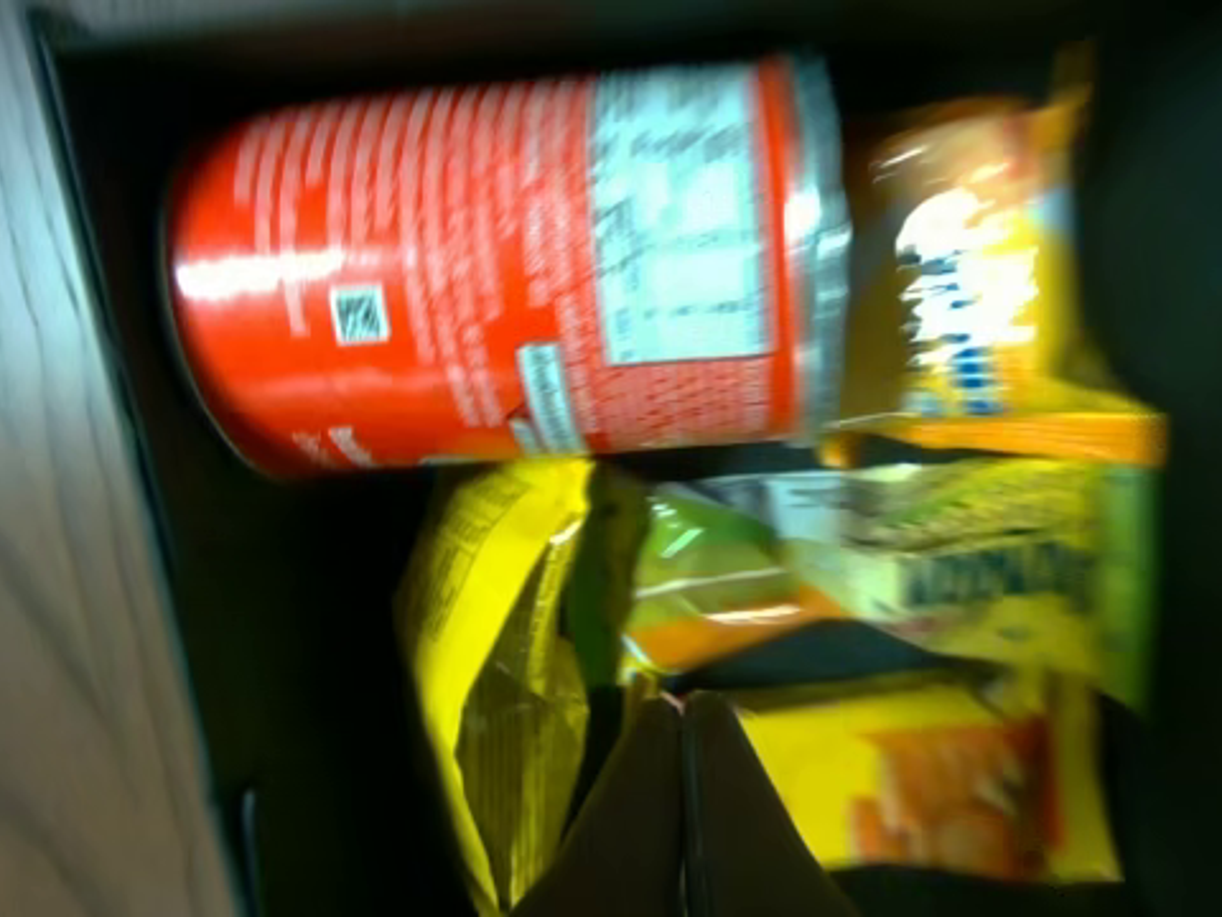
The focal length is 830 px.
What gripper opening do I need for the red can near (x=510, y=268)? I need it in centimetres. I'd put it at 5.9 cm.
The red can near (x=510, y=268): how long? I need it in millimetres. Estimated 101 mm.
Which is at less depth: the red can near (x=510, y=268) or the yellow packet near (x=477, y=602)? The red can, by the look of it.
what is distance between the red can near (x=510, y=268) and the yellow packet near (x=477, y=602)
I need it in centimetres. About 6.7 cm.
